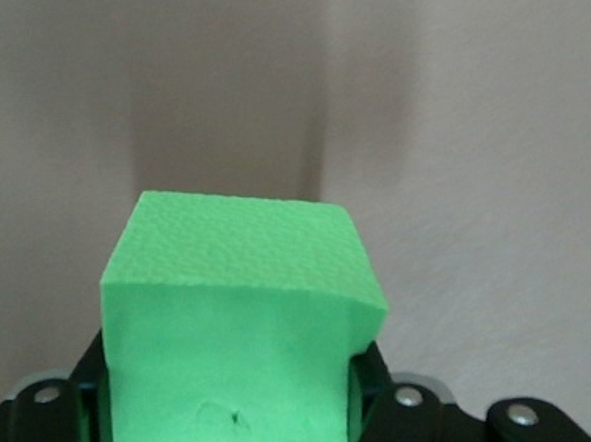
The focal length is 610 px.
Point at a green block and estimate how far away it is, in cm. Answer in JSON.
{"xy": [242, 300], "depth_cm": 12.6}
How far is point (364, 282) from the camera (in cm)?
13.4
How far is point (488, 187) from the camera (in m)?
0.207
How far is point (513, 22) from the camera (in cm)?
19.7
